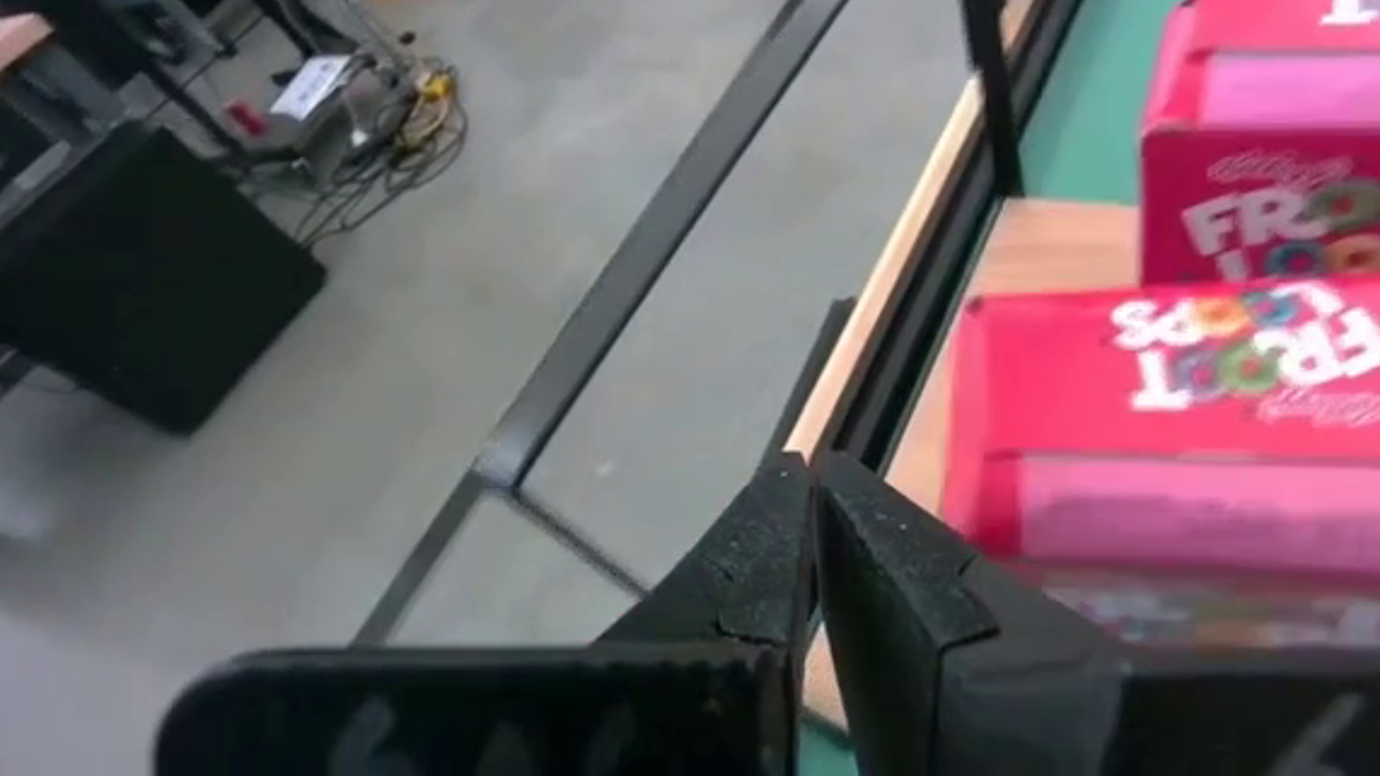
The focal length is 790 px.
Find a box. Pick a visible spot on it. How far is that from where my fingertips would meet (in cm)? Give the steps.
Where the fingertips would meet: at (812, 485), depth ~ 11.0 cm
Box: at (1212, 429), depth ~ 9.2 cm
Ahead = object depth - fingertip depth = 9.2 - 11.0 = -1.8 cm
Right of the fingertips ~ 4.6 cm
Down from the fingertips ~ -1.0 cm
Total distance = sqrt(ahead**2 + right**2 + down**2) = sqrt((-1.8)**2 + 4.6**2 + (-1.0)**2) = 5.0 cm
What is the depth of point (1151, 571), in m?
0.095
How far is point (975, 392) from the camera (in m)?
0.108
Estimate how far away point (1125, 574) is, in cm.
9.7
